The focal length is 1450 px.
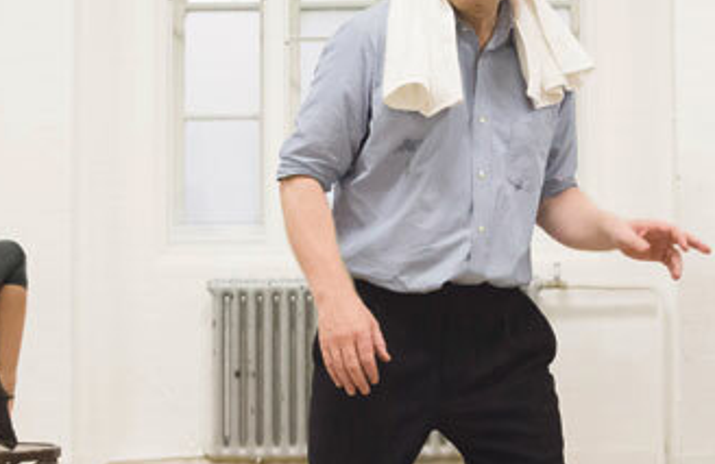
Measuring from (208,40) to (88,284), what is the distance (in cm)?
133

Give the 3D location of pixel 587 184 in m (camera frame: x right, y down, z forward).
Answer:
(1.10, -0.23, 6.89)

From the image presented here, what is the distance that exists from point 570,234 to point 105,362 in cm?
478

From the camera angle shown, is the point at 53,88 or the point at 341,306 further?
the point at 53,88

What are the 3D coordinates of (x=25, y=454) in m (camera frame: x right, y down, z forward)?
(-0.84, 0.56, 3.73)

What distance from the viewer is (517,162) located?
2.21 m

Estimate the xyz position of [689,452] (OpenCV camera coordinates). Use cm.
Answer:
(150, 100, 645)

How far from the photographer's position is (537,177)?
7.30 feet

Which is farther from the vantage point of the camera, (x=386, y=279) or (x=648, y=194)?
(x=648, y=194)

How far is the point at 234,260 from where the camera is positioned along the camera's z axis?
6881 millimetres

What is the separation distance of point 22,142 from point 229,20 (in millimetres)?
1177

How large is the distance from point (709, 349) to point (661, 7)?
5.35ft

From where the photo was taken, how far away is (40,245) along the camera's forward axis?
21.8 ft

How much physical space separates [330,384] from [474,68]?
526 mm

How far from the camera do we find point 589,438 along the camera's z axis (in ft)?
21.7

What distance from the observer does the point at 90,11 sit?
22.6 ft

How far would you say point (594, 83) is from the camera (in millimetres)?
6948

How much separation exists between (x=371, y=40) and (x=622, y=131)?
191 inches

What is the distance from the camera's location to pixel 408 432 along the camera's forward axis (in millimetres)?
2163

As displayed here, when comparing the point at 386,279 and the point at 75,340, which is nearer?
the point at 386,279

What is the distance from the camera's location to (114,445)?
683 centimetres
